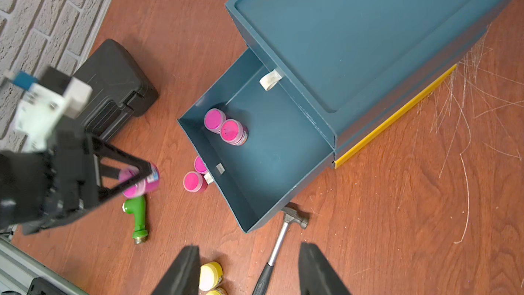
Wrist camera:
Q1. From the wrist camera view, how far is the hammer from the fingertips? Measure in centimetres.
A1. 31.2cm.

